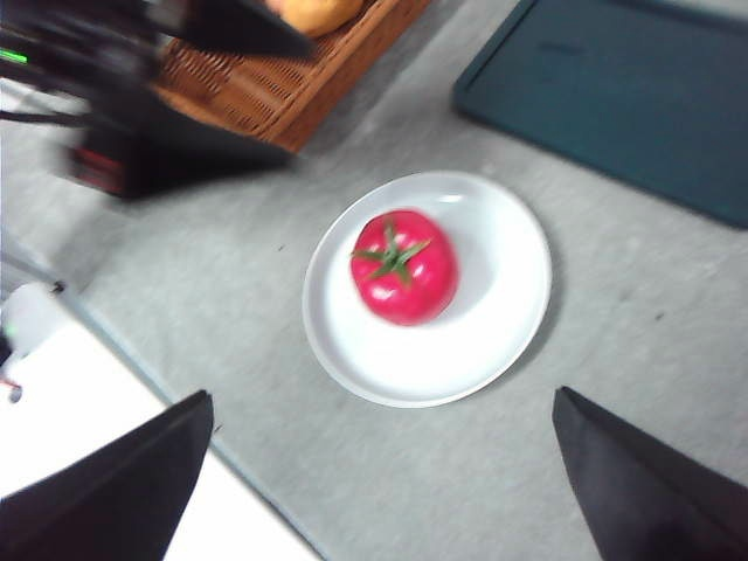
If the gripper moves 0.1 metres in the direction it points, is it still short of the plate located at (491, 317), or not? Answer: yes
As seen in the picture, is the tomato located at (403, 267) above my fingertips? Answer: Yes.
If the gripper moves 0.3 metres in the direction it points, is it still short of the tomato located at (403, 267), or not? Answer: no
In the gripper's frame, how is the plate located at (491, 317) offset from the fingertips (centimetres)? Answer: In gripper coordinates, the offset from the fingertips to the plate located at (491, 317) is 7.7 centimetres to the right, 8.9 centimetres down and 23.5 centimetres forward.
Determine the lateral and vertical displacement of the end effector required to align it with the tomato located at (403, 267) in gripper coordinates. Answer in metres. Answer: The gripper should go 0.013 metres to the right and 0.045 metres down.
